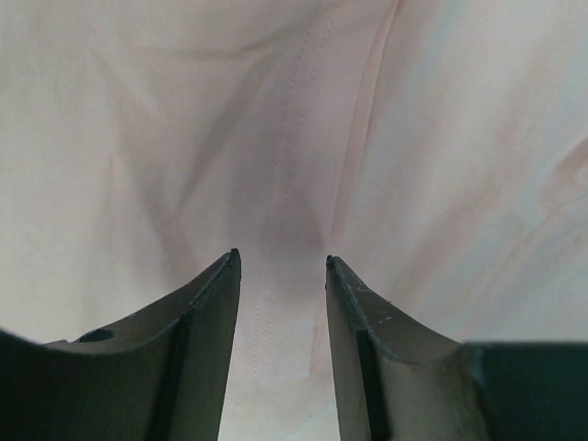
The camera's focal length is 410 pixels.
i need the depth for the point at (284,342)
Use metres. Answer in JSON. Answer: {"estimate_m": 0.195}
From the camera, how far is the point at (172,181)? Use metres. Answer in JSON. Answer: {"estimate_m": 0.160}
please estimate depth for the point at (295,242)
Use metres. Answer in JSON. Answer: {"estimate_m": 0.176}
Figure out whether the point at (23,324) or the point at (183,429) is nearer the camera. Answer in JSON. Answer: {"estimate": "point at (183,429)"}
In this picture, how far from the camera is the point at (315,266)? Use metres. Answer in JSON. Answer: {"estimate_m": 0.181}
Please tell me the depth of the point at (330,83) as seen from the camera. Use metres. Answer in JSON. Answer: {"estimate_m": 0.153}
